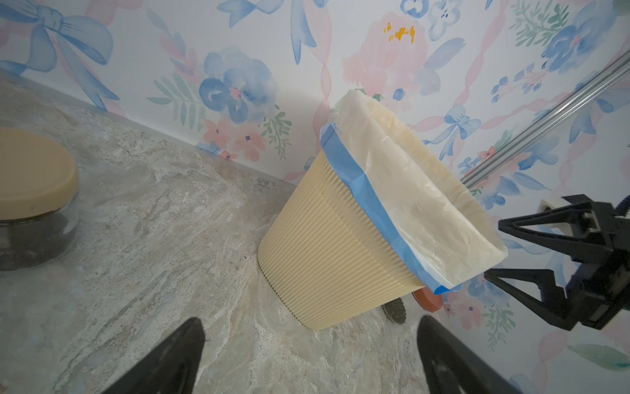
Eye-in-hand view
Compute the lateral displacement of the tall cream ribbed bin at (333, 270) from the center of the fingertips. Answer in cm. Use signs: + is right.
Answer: 3.1
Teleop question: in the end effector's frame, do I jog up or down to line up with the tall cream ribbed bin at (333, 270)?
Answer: down
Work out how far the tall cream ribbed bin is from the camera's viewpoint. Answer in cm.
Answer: 30.1
